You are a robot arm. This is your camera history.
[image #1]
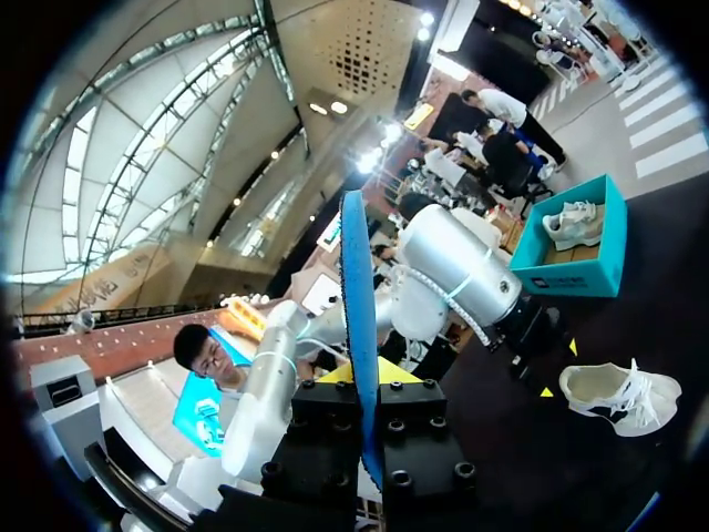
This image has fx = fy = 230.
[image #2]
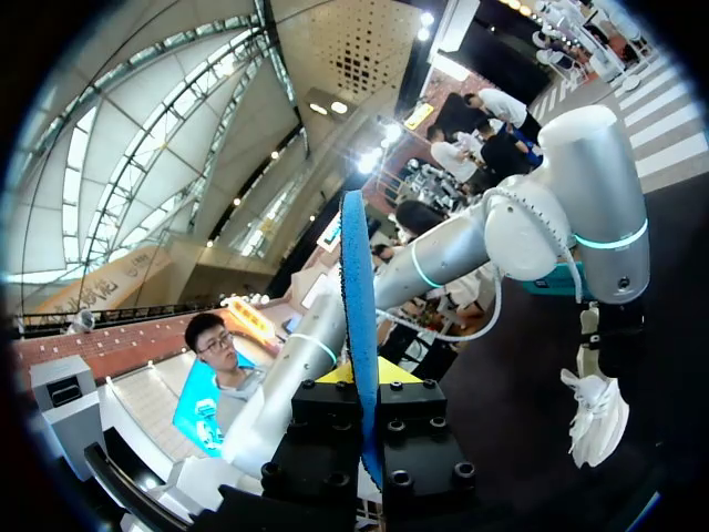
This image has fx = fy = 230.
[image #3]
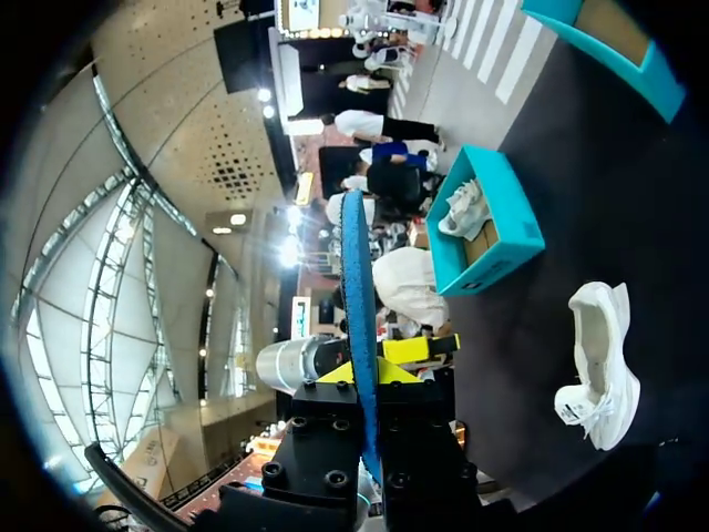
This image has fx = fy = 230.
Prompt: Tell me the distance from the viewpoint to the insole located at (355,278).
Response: About 0.08 m.

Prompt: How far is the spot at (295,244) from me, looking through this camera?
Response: About 6.39 m.

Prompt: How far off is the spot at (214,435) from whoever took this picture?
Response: About 3.62 m.

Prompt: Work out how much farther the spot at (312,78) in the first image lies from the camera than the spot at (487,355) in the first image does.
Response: About 3.40 m.

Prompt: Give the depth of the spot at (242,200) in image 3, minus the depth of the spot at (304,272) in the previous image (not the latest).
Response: -1.18 m.

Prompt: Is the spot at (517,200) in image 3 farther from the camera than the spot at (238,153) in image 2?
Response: No.

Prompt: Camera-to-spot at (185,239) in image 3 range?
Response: About 4.44 m.

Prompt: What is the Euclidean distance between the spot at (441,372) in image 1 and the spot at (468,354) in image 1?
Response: About 0.68 m.

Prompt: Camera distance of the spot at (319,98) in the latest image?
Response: About 5.27 m.

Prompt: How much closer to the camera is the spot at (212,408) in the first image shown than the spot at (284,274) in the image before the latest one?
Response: 5.92 m.

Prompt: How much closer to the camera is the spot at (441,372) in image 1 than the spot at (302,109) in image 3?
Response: 4.03 m.

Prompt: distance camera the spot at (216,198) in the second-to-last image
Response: About 4.43 m.

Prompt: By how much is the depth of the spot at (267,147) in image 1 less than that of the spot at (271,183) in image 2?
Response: 0.74 m.

